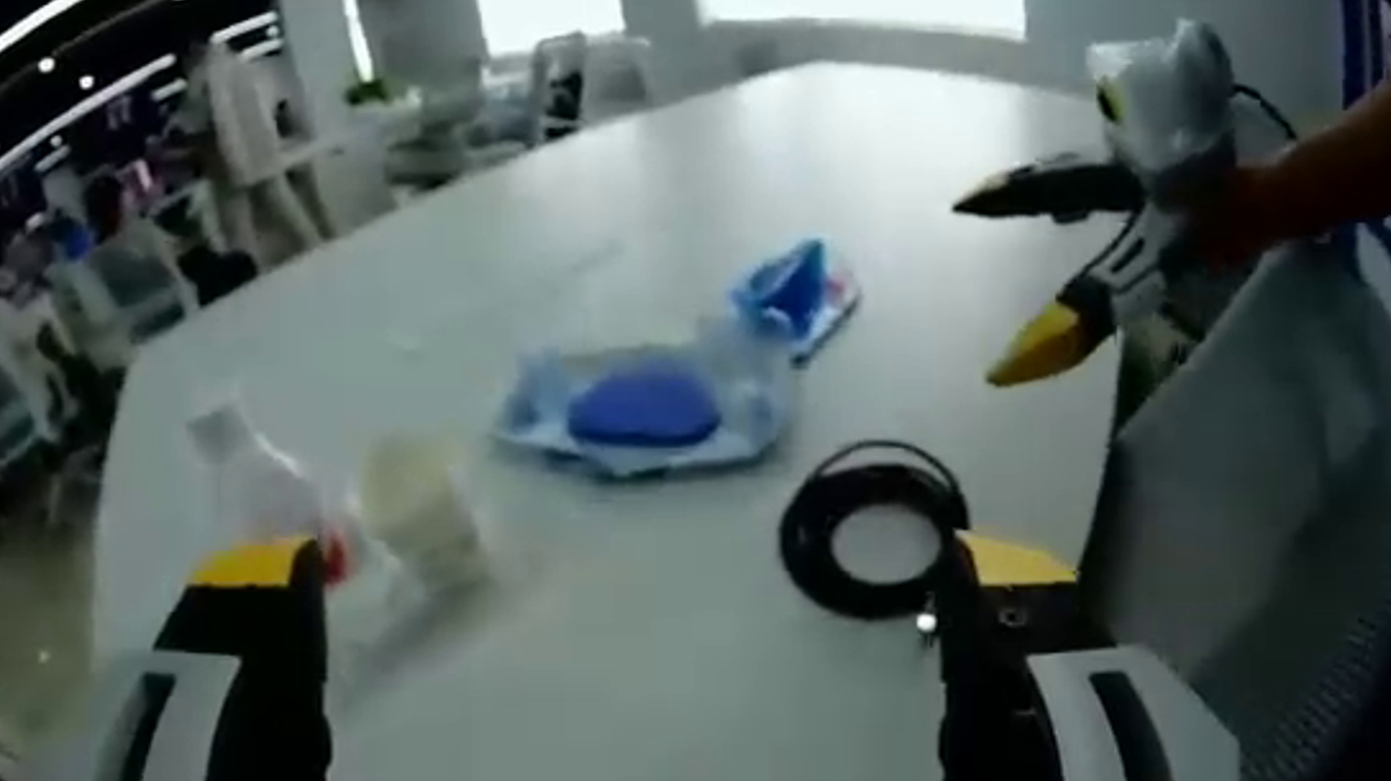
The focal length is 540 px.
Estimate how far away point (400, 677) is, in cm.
23.9
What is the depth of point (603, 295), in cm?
57.2
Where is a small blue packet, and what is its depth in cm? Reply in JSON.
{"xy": [631, 413], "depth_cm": 38.8}
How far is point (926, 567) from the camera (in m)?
0.246
